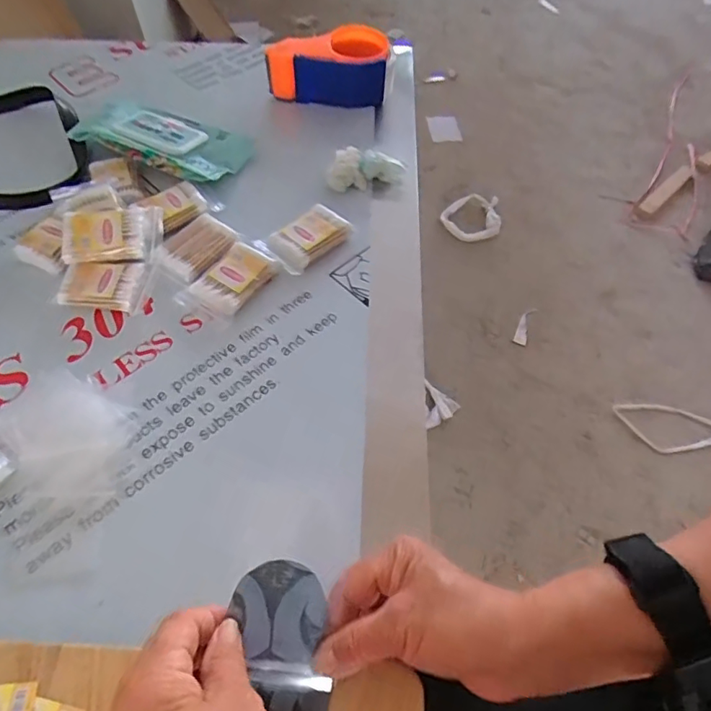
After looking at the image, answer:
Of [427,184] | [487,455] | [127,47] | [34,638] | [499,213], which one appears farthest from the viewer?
[427,184]

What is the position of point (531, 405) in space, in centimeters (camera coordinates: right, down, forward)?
(32.8, 9.4, 100.4)

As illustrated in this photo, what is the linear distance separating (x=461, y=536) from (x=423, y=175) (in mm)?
949

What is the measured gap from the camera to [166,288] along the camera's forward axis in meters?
0.525

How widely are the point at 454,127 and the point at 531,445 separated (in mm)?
919

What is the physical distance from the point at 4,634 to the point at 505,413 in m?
0.819

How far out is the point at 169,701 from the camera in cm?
22.3

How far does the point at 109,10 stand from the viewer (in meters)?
1.251

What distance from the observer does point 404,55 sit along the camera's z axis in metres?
0.795

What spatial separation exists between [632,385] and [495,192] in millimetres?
624

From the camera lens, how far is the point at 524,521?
884 mm

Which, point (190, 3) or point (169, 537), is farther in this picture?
point (190, 3)

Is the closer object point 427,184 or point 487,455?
point 487,455

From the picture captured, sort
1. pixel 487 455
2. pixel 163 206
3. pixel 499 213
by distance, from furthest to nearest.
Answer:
pixel 499 213 > pixel 487 455 > pixel 163 206

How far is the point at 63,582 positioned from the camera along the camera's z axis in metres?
0.382

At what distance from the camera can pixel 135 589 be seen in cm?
38.0

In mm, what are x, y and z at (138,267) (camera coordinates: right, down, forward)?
(-213, -87, 527)

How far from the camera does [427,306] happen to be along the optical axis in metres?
1.123

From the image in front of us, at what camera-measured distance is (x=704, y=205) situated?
125.7 cm

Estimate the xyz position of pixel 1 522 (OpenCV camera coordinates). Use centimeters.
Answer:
(-26.4, 12.5, 40.1)

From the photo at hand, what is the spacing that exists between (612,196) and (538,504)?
2.770ft

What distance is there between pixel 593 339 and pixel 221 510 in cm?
90.5

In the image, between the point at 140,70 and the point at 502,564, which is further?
the point at 502,564
